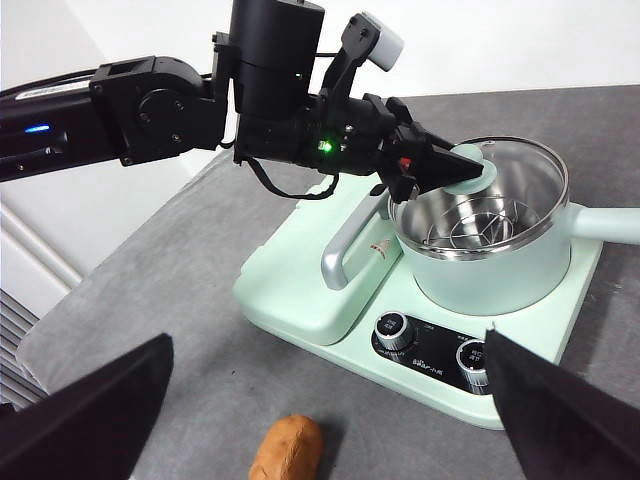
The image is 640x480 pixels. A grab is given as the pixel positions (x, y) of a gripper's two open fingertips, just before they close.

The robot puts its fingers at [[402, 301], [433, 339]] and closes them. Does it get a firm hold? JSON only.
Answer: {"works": false, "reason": "slips"}

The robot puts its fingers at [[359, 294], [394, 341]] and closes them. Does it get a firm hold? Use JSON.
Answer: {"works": false, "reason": "finger_hits_object"}

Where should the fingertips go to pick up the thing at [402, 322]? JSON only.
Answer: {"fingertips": [[373, 351], [414, 316]]}

